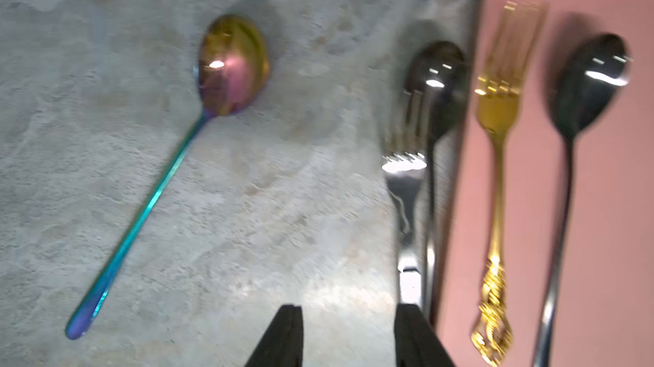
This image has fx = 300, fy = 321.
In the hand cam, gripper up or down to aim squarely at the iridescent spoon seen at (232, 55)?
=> up
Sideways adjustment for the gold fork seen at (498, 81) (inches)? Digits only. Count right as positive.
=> 3.5
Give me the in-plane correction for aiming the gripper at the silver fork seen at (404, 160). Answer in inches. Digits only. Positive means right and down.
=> 1.3, 0.0
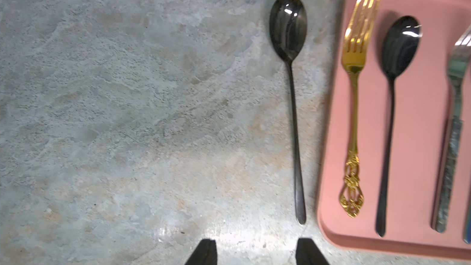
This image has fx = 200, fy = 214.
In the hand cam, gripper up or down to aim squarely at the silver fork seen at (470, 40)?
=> up
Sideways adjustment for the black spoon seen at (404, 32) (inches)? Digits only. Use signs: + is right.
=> 5.7
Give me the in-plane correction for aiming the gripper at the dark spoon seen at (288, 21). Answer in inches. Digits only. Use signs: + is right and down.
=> 1.2, -3.5
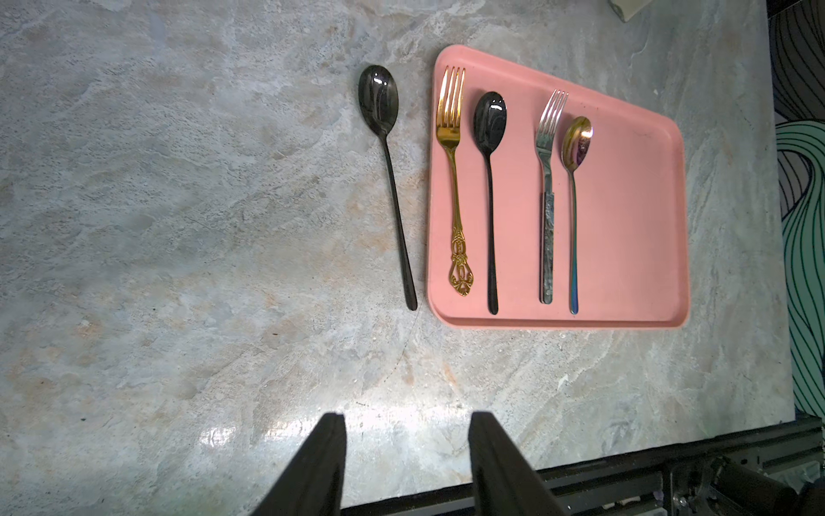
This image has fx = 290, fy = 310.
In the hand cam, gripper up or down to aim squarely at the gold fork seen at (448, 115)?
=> up
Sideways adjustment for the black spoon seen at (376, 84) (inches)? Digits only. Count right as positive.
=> -1.1
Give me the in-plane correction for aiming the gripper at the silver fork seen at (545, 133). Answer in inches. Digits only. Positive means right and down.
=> 6.3, -2.3
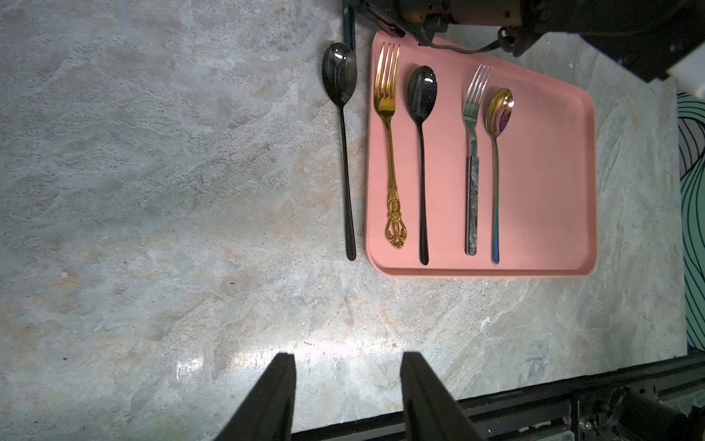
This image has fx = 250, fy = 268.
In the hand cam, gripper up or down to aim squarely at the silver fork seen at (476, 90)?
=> up
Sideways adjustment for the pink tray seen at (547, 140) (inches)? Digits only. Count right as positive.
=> 11.7
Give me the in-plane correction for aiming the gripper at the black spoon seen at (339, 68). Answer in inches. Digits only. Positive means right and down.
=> -0.4, -4.2
